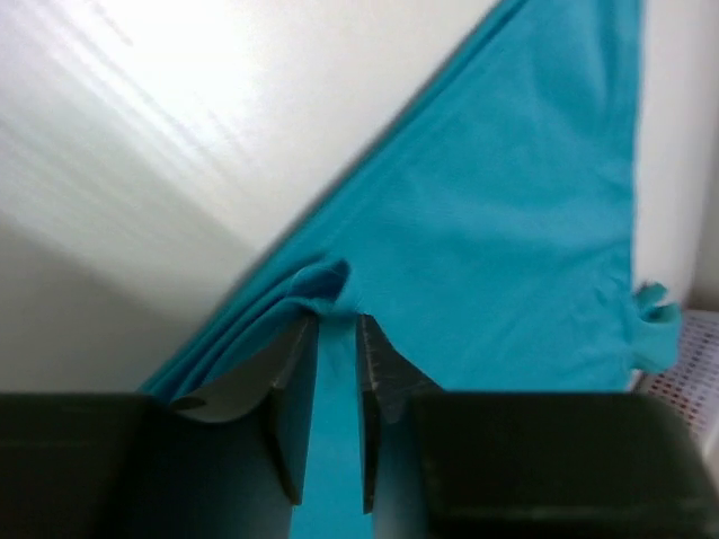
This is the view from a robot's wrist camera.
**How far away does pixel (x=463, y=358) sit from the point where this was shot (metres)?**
0.261 m

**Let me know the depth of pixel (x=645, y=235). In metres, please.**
0.425 m

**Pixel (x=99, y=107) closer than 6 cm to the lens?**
no

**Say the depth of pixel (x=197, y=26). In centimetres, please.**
10.6 cm

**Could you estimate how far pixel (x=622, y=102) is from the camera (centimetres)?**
28.4 cm

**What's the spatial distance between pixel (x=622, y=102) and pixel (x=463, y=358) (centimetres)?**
19.3 cm

